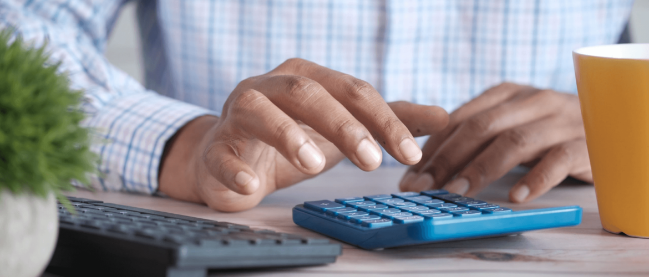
point (433, 117) camera range (centimeters): 50.0
extra depth of point (627, 93) over point (65, 154) (centimeters): 7.8
the blue calculator camera depth (centimeters): 39.9
camera range to point (107, 235) (centimeters): 33.4
